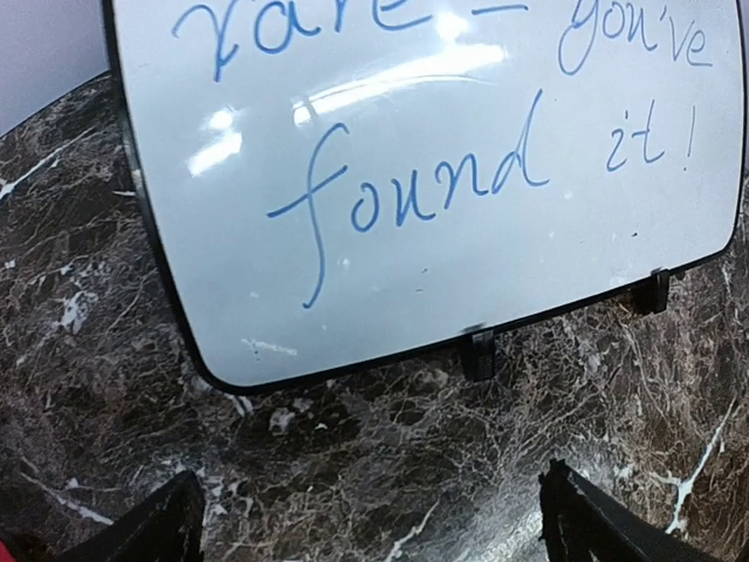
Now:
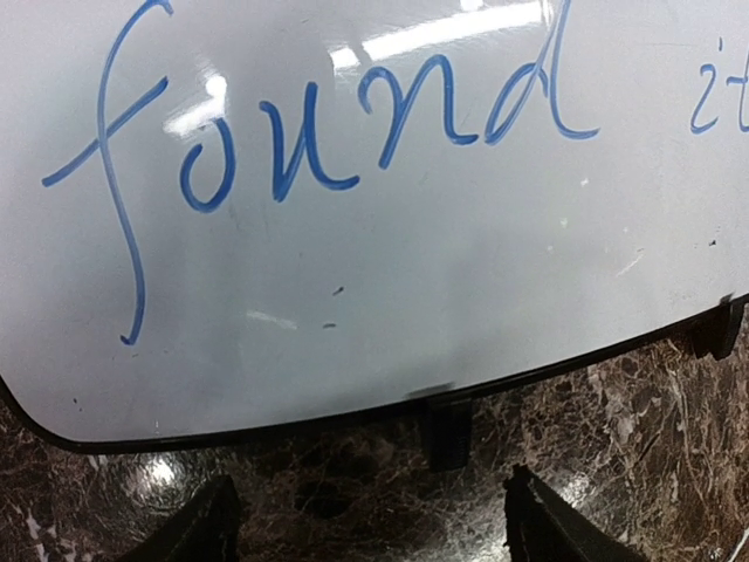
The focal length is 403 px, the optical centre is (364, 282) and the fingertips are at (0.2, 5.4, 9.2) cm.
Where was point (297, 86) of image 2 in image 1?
[408, 171]
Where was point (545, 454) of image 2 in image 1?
[542, 378]
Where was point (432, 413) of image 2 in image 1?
[473, 341]
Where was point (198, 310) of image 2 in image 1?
[352, 285]
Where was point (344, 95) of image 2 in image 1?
[428, 174]
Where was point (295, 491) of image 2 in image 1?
[389, 408]
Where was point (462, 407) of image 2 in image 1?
[489, 338]
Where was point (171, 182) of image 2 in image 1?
[346, 217]
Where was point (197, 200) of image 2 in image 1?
[359, 226]
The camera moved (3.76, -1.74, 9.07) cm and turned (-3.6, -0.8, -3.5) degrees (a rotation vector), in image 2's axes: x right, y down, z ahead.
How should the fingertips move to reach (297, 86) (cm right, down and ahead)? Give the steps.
Same point in image 1: (408, 171)
Lens distortion: too large to triangulate
Depth by eye: about 7.3 cm
Right of the camera: about -1.3 cm
Down from the camera: about -3.9 cm
From the fingertips = (right, down, depth) - fingertips = (-1.3, -3.9, 7.3) - (0.2, 5.4, 9.2) = (-1.5, -9.3, -1.9) cm
Between the fingers? no
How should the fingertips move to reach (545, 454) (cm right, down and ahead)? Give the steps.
Same point in image 1: (542, 378)
Lens distortion: too large to triangulate
Depth by eye: about 13.9 cm
Right of the camera: about 7.2 cm
Down from the camera: about 6.9 cm
From the fingertips = (right, down, depth) - fingertips = (7.2, 6.9, 13.9) - (0.2, 5.4, 9.2) = (7.0, 1.5, 4.7) cm
Between the fingers? no
